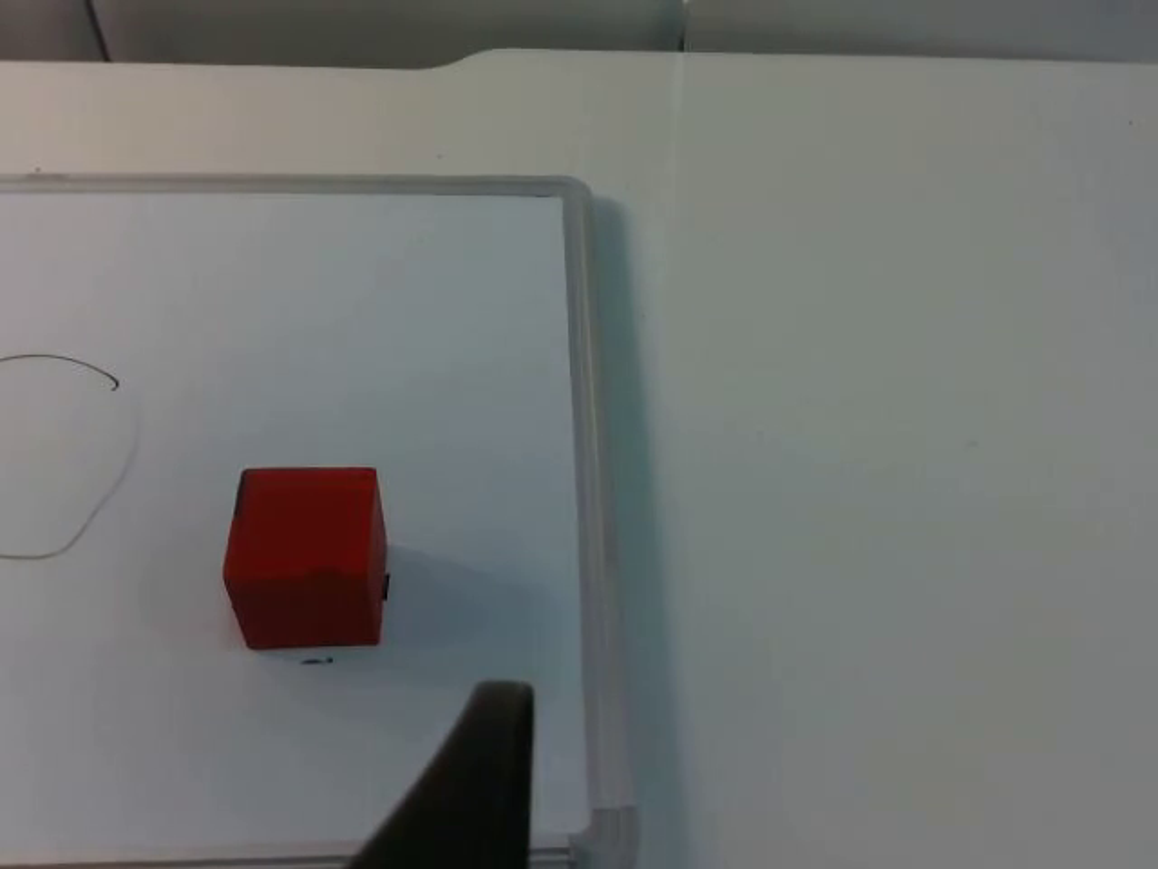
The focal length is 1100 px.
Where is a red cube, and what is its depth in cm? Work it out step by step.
Pixel: (304, 556)
Edges: (305, 467), (305, 647)
Span in pixels = 647 - 467 = 180 px
Real span ≈ 6.7 cm
Depth = focal length * real span / span in pixels = 1100 * 6.7 / 180 = 40.9 cm
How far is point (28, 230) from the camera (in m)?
0.580
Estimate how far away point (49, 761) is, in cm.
38.8
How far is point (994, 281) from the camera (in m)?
0.583
